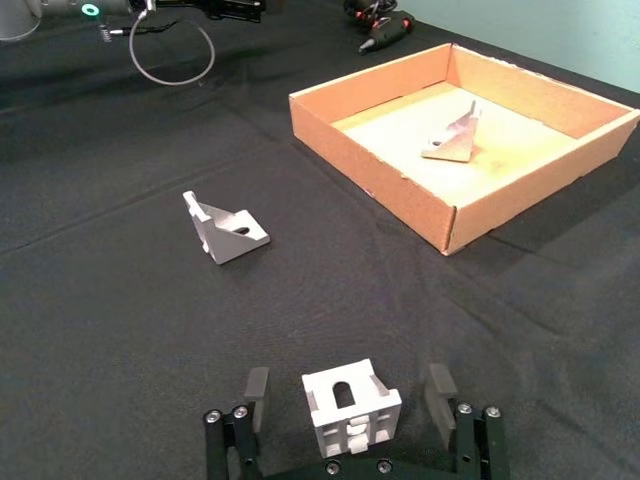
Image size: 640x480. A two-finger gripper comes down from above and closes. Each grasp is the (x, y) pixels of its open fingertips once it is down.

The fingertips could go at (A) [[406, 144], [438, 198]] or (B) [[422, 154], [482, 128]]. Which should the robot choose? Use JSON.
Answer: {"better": "B", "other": "misses"}

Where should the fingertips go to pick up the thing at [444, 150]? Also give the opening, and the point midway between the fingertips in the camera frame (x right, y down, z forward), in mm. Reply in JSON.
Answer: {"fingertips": [[411, 144], [497, 139]], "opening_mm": 72, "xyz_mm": [113, -83, 328]}

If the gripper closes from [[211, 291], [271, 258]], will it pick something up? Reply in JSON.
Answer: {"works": false, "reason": "misses"}

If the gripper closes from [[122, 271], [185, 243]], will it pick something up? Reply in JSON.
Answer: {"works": false, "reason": "misses"}

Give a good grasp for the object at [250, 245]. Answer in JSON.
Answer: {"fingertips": [[215, 201], [235, 272]]}

